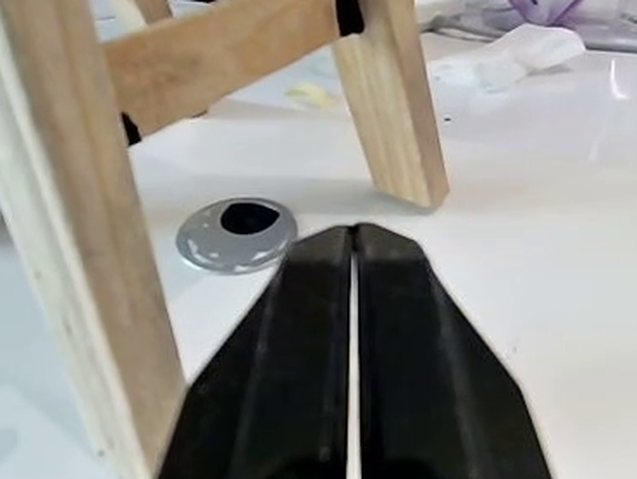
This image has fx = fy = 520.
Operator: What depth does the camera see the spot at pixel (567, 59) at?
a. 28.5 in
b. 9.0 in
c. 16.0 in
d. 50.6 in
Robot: c. 16.0 in
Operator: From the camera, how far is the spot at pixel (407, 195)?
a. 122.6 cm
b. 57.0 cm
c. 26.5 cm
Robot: c. 26.5 cm
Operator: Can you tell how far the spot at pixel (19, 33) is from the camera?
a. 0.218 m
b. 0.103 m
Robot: b. 0.103 m
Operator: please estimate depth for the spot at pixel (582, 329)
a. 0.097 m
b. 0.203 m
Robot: b. 0.203 m
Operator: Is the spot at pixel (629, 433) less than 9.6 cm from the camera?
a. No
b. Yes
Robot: a. No
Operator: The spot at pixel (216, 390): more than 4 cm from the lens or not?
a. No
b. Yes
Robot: b. Yes
